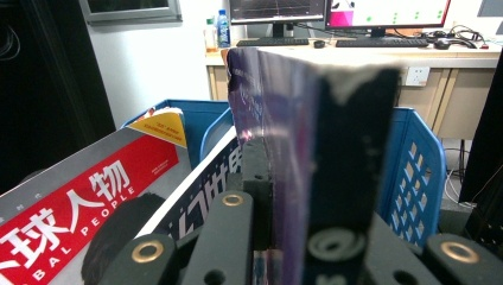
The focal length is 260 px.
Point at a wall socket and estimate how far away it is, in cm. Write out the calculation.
Pixel: (418, 75)
Edges: (416, 67), (416, 86)
Span in pixels = 86 - 67 = 19 px
Physical span: about 8.7 cm
Depth = focal length * physical span / span in pixels = 260 * 8.7 / 19 = 119.1 cm
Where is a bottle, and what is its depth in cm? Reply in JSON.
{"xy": [222, 27], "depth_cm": 148.2}
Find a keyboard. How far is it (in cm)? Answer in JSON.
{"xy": [273, 40], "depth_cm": 165.1}
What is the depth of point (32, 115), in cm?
142.8
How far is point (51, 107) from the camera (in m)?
1.48
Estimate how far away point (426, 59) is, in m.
1.15
